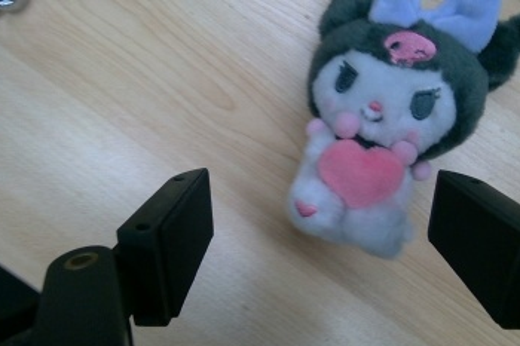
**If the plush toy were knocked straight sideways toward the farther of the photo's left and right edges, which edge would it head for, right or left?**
left

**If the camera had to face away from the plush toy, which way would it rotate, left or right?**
left

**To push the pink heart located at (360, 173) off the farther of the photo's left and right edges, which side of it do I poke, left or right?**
right

